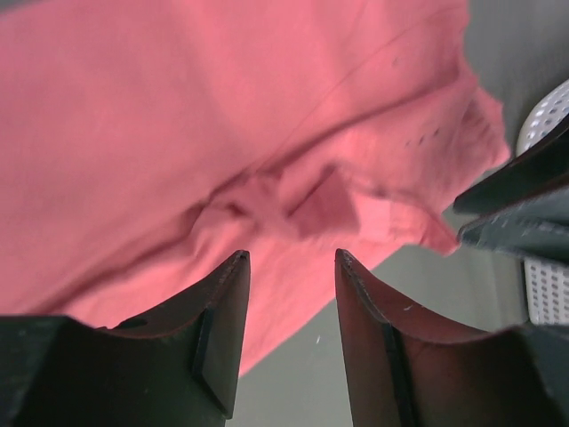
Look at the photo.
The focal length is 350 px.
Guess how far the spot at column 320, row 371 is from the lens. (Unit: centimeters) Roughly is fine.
29 cm
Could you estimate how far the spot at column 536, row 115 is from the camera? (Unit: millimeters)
332 mm
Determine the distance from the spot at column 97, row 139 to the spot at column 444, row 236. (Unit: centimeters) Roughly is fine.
24 cm
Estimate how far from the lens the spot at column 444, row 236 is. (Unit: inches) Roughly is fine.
11 in
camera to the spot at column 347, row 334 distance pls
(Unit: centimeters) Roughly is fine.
12 cm
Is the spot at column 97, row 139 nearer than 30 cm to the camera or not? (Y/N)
Y
